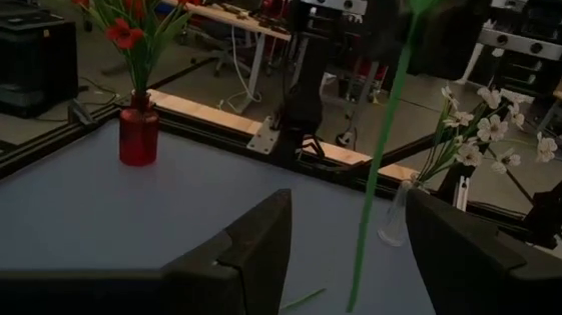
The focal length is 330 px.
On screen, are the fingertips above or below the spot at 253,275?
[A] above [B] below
[A]

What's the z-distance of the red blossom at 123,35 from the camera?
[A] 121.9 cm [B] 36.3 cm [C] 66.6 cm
[B]

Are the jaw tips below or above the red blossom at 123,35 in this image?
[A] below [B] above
[A]

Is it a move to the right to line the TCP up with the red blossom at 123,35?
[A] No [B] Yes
[A]

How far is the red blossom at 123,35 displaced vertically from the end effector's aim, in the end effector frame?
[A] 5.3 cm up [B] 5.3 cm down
[A]

